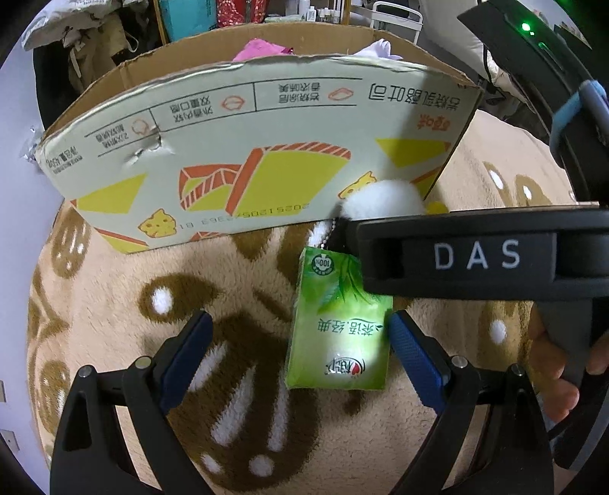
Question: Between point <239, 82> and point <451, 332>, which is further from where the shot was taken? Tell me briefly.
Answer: Point <451, 332> is further.

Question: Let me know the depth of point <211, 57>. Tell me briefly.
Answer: Estimated at 5.6 inches.

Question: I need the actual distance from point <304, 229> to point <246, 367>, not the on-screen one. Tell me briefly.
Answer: ~3.8 inches

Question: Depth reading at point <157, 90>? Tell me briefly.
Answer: About 2.2 inches.

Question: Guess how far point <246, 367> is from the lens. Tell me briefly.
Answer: 4.8 inches or so.

